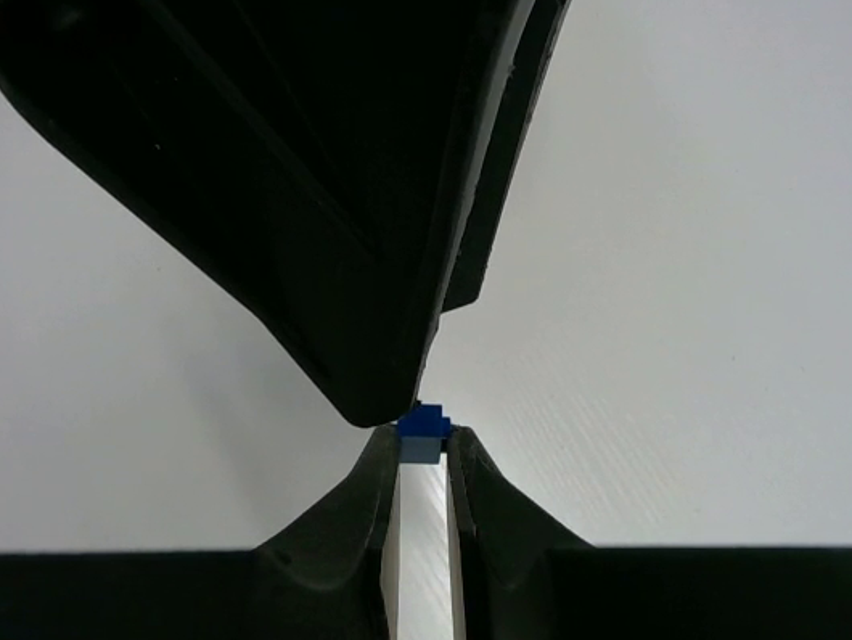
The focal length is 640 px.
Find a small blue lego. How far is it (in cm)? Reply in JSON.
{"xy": [421, 430], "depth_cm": 13.3}
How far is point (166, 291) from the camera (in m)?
0.299
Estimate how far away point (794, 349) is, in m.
0.323
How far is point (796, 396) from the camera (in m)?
0.320
